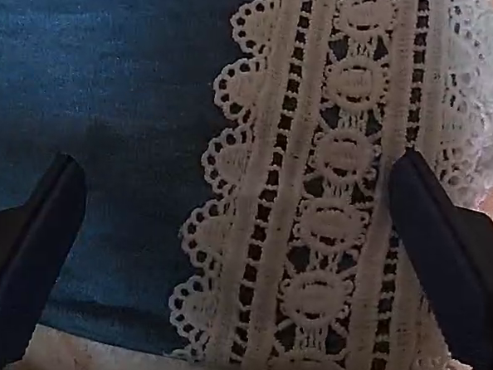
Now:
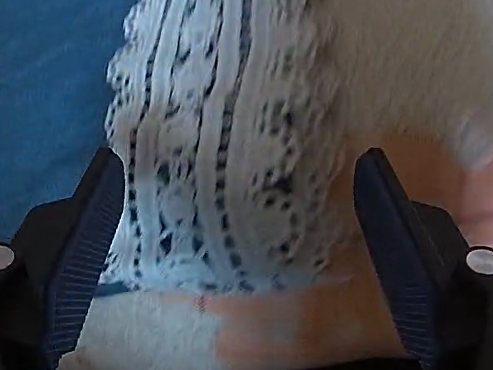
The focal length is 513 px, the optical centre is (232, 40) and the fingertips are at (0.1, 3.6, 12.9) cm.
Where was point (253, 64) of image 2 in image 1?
[433, 84]
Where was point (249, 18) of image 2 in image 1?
[426, 26]
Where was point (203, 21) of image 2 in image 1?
[369, 10]
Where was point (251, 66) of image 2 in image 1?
[431, 87]
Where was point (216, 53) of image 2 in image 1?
[388, 57]
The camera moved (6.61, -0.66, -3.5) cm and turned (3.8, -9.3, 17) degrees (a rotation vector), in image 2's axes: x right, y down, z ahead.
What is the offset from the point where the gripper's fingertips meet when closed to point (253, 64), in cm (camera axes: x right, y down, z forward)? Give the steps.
In image 1: (433, 84)
Lens distortion: large, but it has little effect on this depth
With the camera's turn undone = (433, 84) rotated by (-3.8, 9.3, -17) degrees = (546, 44)
Disparity in x = 546 - 253 = 293 px
Pixels from centre = 546 - 232 = 314 px
Depth = (focal length × move right - pixels from centre × move ahead) / disparity = (513 × 6.61 - 314 × (-3.5)) / 293 = (3390.93 - (-1099)) / 293 = 4489.93 / 293 = 15.3 cm
Right of the camera = (x - centre x) × depth / focal length = (253 - 232) × 15.3 / 513 = 0.6 cm
Down from the camera = (y - centre y) × depth / focal length = (64 - 40) × 15.3 / 513 = 0.7 cm
From the fingertips = (right, down, depth) - fingertips = (0.6, 0.7, 15.3) - (0.1, 3.6, 12.9) = (0.5, -2.9, 2.4) cm
Between the fingers? no
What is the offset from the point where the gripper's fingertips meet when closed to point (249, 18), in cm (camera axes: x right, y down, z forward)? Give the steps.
In image 1: (426, 26)
Lens distortion: large, but it has little effect on this depth
With the camera's turn undone = (426, 26) rotated by (-3.8, 9.3, -17) degrees = (517, -13)
Disparity in x = 517 - 249 = 268 px
Pixels from centre = 517 - 232 = 285 px
Depth = (focal length × move right - pixels from centre × move ahead) / disparity = (513 × 6.61 - 285 × (-3.5)) / 268 = (3390.93 - (-997.5)) / 268 = 4388.43 / 268 = 16.4 cm
Right of the camera = (x - centre x) × depth / focal length = (249 - 232) × 16.4 / 513 = 0.5 cm
Down from the camera = (y - centre y) × depth / focal length = (18 - 40) × 16.4 / 513 = -0.7 cm
From the fingertips = (right, down, depth) - fingertips = (0.5, -0.7, 16.4) - (0.1, 3.6, 12.9) = (0.4, -4.3, 3.5) cm
Between the fingers? no
